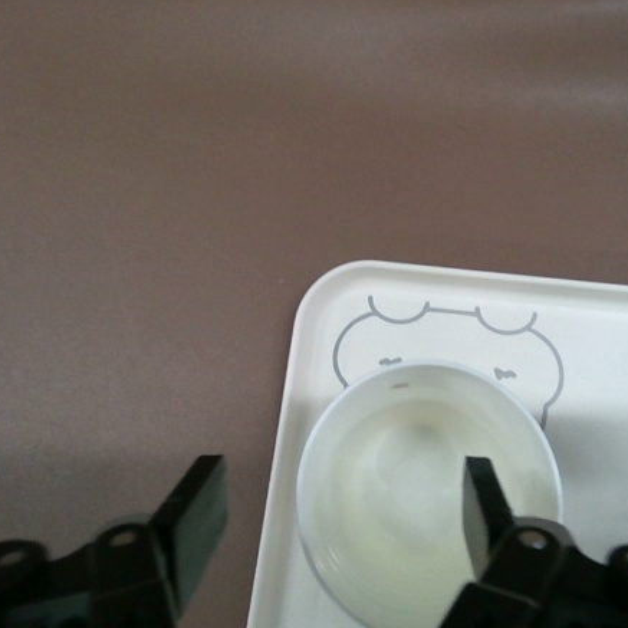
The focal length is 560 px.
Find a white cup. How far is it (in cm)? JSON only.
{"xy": [384, 451], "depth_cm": 18.4}
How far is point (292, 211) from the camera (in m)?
0.278
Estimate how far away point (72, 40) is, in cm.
31.6
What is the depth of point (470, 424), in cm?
18.2
